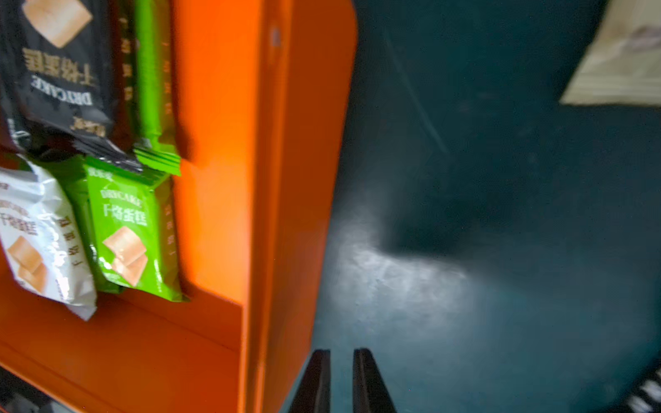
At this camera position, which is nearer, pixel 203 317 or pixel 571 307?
pixel 571 307

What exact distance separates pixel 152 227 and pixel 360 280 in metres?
0.11

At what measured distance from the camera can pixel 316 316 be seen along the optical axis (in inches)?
5.80

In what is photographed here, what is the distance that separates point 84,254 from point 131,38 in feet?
0.37

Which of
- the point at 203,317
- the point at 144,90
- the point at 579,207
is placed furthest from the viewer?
the point at 203,317

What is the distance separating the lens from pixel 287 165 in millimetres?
76

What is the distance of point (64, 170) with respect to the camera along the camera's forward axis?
14.5 centimetres

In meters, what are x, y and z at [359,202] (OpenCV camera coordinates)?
(0.013, -0.001, 0.123)

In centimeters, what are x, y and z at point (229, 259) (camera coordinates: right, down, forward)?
(-5.5, 2.7, 15.3)

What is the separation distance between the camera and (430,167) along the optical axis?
0.362ft

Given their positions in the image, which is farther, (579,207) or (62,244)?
(62,244)

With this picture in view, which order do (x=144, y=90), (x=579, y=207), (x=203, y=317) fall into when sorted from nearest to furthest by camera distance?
1. (x=579, y=207)
2. (x=144, y=90)
3. (x=203, y=317)

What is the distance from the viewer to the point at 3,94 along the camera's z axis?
120 millimetres

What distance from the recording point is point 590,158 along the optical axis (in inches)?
3.70

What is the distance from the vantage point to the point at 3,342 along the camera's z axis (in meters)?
0.15

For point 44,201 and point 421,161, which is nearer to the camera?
point 421,161

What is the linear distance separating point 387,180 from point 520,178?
47 mm

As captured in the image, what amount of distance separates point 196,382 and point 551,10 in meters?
0.21

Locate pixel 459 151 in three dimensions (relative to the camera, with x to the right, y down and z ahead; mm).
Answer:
(49, -19, 106)

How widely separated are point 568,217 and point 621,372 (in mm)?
64

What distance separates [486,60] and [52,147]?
0.642ft

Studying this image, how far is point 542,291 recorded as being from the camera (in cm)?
10.9

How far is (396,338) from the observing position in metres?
0.14
